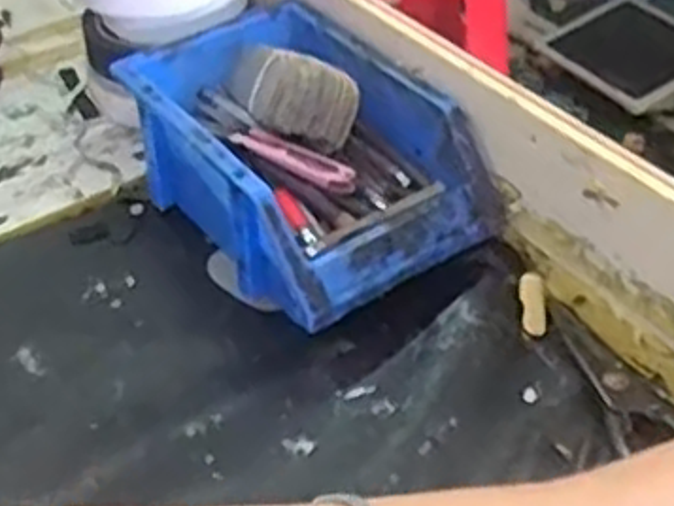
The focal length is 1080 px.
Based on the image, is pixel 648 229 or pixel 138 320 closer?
pixel 648 229

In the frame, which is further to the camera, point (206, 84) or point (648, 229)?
point (206, 84)

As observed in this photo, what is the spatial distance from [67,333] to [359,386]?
14.9 centimetres

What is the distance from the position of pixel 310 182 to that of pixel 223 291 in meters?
0.07

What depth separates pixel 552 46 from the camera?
230.7cm

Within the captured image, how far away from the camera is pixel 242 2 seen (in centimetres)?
66.3

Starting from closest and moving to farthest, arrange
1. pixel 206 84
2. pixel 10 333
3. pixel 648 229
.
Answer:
1. pixel 648 229
2. pixel 10 333
3. pixel 206 84

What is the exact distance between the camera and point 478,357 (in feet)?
1.65

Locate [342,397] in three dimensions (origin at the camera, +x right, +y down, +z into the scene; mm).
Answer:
(2, 64, 488)

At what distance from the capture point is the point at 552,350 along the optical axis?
0.51 metres

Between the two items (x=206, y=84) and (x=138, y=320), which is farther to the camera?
(x=206, y=84)

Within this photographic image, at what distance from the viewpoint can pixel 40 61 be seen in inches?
28.56

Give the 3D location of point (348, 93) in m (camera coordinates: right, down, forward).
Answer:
(0.006, -0.083, 0.552)

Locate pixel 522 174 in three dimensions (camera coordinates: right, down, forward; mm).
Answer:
(89, -38, 527)

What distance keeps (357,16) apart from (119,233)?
0.18m

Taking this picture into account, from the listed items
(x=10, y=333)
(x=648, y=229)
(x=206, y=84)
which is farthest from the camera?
(x=206, y=84)

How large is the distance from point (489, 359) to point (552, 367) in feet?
0.10

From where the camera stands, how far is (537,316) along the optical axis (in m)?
0.52

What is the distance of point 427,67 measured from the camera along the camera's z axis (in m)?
0.56

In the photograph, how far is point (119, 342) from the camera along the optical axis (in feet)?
1.72

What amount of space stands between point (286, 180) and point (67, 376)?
146mm

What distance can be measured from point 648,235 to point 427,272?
10.6 cm

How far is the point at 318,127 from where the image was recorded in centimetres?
55.2
